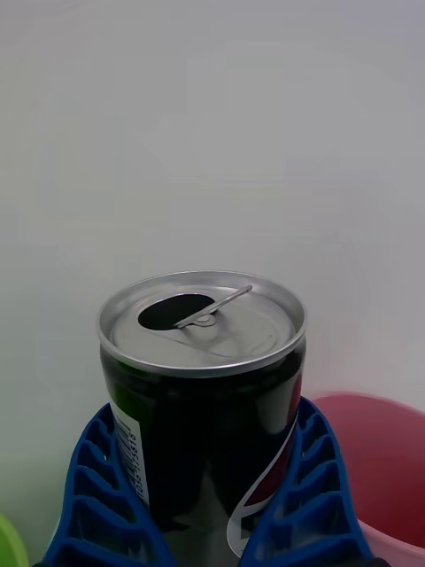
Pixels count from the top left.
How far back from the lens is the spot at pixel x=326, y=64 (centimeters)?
25.3 centimeters.
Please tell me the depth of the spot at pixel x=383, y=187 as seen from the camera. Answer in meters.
0.306 meters.
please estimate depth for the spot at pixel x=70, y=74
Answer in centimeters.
19.4 centimeters.
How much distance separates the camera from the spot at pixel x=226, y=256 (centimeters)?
26.4 centimeters.
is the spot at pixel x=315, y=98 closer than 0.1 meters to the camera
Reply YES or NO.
NO.
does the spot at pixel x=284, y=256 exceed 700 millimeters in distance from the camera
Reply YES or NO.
NO.
